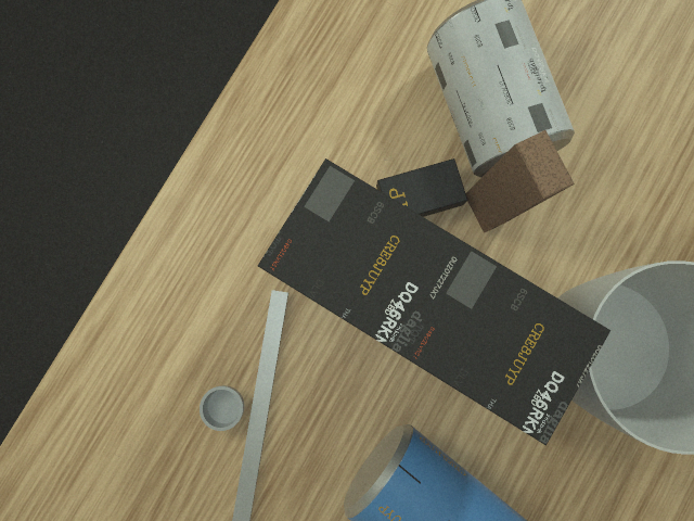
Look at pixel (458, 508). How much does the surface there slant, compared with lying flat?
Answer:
31 degrees
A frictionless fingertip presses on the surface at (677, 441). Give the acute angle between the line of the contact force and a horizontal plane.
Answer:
2 degrees
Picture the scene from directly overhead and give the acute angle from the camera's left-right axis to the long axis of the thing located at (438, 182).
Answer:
16 degrees
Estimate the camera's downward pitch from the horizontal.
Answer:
84 degrees
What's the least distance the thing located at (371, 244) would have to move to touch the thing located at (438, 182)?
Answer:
8mm
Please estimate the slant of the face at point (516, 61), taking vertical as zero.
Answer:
85 degrees
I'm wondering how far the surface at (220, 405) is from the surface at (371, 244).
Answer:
197mm
